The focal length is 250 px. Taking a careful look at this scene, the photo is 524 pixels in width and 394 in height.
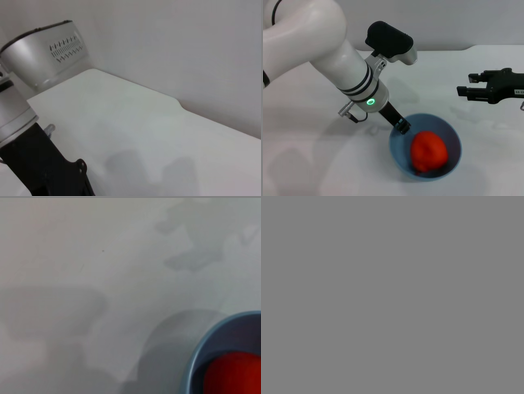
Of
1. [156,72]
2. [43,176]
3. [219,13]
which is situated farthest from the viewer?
[156,72]

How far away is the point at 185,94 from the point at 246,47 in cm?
18.1

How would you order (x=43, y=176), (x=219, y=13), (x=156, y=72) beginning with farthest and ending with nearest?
(x=156, y=72)
(x=219, y=13)
(x=43, y=176)

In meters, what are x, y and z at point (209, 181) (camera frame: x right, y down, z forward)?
(0.120, 0.131, 0.392)

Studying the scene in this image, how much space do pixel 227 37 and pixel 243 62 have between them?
0.054m

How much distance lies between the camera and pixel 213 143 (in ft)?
1.506

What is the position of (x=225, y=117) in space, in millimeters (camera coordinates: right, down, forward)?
(195, 40, 527)

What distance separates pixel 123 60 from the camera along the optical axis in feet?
2.159

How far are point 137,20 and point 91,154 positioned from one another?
30.1cm

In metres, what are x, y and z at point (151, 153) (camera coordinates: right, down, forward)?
(0.033, 0.101, 0.455)

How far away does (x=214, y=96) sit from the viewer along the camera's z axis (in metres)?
0.519

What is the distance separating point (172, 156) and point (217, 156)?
7.7cm

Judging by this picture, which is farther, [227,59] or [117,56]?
[117,56]

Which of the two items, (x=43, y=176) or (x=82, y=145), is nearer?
(x=43, y=176)

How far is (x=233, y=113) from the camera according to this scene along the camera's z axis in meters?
0.510

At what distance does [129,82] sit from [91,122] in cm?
17.7

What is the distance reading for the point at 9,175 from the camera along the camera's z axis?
484mm

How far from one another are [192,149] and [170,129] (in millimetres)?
67

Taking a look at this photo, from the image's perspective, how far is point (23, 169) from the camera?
0.273 meters

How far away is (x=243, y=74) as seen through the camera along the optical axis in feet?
1.493

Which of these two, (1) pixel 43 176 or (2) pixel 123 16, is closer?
(1) pixel 43 176

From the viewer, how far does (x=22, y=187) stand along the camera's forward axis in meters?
0.453

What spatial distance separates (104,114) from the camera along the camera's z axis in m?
0.577
